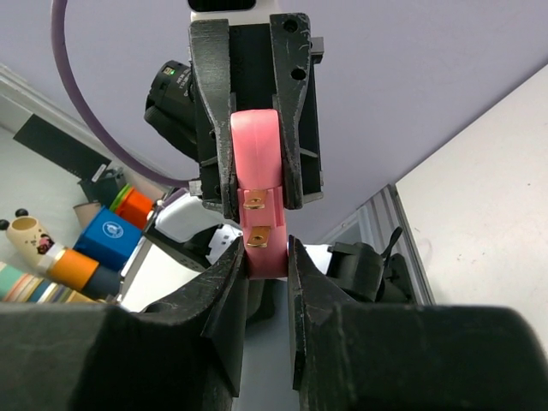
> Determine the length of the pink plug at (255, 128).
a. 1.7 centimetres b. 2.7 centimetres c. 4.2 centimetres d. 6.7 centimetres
d.
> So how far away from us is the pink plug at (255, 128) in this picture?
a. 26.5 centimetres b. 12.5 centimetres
b.
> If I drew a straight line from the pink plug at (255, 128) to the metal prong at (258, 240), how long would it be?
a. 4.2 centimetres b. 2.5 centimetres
a.
